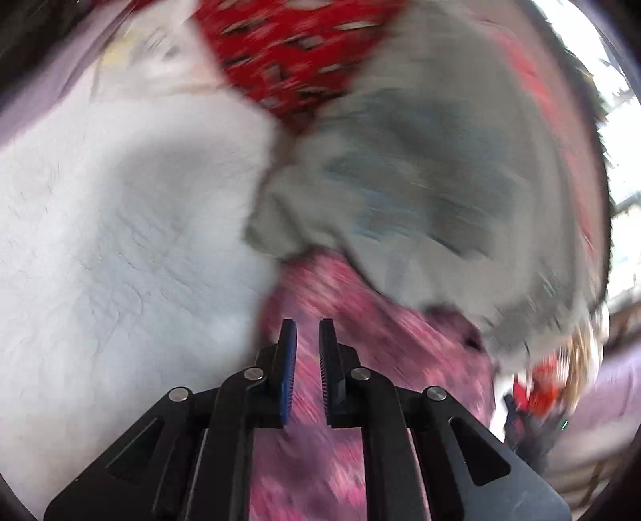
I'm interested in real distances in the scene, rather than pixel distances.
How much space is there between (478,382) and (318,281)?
0.21m

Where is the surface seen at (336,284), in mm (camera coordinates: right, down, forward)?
(13, 12, 151)

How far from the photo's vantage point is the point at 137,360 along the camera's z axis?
10.5 cm

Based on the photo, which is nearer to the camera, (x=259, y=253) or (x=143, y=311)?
(x=143, y=311)

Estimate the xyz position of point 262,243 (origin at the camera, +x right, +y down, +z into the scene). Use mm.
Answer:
(-36, -14, 162)

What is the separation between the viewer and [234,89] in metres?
0.18

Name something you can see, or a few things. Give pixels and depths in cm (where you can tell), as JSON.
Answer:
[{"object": "white quilted mattress", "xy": [120, 241], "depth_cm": 11.4}, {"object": "grey flower-print cloth", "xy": [421, 200]}, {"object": "pink floral garment", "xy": [361, 321], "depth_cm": 15.4}]

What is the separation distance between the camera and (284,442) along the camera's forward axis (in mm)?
118

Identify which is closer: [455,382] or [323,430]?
[323,430]

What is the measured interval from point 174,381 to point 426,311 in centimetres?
17.8

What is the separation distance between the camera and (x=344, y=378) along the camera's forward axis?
0.246ft

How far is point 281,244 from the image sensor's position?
15.7 centimetres

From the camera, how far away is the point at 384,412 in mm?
58

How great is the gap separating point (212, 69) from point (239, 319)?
22.9 centimetres

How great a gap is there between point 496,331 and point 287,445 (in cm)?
21.0

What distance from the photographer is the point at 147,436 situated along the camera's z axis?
45 millimetres

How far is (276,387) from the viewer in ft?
0.24

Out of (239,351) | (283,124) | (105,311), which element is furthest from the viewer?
(283,124)
